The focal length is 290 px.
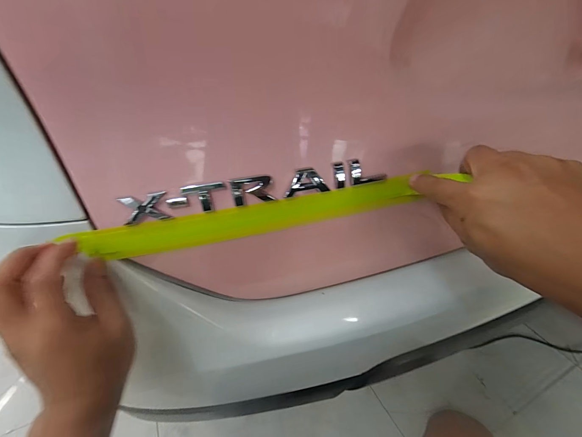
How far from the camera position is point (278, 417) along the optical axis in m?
0.778

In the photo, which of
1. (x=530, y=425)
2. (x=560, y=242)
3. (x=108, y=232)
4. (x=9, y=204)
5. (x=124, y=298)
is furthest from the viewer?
(x=530, y=425)

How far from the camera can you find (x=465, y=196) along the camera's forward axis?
0.199 meters

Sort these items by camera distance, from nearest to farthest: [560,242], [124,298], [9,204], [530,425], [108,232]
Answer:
[560,242] < [108,232] < [124,298] < [9,204] < [530,425]

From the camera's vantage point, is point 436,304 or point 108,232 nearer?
point 108,232

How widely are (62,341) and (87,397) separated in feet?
0.179

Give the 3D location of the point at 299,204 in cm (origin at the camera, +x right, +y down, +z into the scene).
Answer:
(0.8, -1.2, 25.8)

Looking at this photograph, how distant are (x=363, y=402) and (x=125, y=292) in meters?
0.802

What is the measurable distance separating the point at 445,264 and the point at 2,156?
50.6 centimetres

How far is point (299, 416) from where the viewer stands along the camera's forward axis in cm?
77.0

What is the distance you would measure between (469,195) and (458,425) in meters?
0.488

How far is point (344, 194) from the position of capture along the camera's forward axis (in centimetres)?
26.2

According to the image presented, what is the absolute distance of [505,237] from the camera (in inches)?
7.12

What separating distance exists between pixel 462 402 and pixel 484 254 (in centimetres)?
85.7

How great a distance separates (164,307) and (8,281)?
128 mm

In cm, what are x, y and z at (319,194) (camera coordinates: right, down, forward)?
(2.6, -2.1, 25.7)

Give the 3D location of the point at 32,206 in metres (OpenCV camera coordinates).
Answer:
(-0.289, -0.013, 0.320)

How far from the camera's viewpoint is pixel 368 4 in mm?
541

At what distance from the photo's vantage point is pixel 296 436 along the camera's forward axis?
749mm

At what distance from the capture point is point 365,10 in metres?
0.544

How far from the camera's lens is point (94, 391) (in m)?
0.222

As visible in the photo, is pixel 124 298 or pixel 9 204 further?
pixel 9 204

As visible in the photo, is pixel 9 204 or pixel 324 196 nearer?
pixel 324 196
